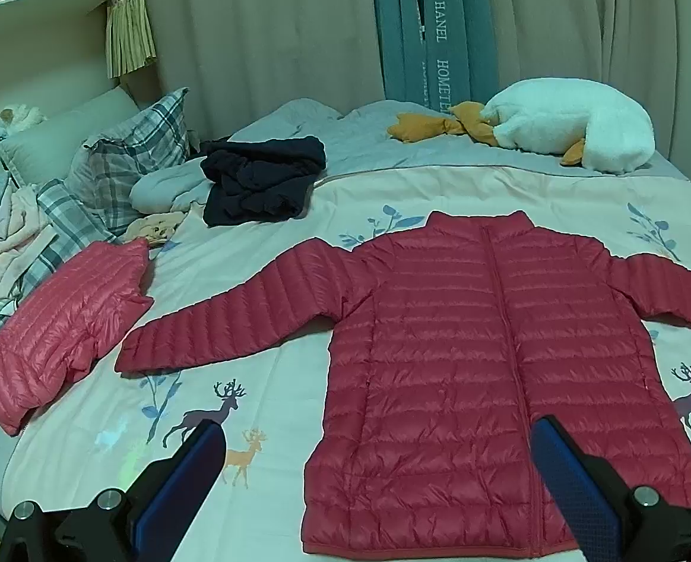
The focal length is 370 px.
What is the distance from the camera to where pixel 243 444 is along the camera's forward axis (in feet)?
1.25

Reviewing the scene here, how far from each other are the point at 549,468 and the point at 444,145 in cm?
96.7

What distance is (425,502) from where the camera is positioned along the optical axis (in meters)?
0.26

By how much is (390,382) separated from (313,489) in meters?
0.15

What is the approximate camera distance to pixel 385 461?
30.5cm

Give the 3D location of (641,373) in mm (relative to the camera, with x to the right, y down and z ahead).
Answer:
(347, 102, 317)

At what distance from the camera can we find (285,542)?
27.6 cm

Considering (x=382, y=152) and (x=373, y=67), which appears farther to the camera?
(x=373, y=67)

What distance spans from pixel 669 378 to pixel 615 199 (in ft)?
1.76

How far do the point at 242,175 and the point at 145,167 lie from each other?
538mm

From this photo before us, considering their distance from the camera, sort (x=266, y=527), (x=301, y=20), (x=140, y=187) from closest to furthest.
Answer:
(x=266, y=527), (x=140, y=187), (x=301, y=20)

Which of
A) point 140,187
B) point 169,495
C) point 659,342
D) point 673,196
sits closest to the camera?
point 169,495

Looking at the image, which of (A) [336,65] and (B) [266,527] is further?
(A) [336,65]

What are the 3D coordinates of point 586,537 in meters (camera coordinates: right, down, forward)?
(0.057, 0.061, 0.057)

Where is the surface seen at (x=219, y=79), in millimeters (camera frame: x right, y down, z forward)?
(-592, -927, 1430)

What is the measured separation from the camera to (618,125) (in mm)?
669

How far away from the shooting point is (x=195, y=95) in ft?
4.85

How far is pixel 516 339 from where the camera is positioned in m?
0.41

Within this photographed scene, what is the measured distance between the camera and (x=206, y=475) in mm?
91

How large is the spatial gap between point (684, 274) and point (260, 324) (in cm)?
69.9

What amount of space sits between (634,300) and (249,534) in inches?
22.53

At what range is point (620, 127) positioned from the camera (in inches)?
26.33

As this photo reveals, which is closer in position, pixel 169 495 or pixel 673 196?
pixel 169 495
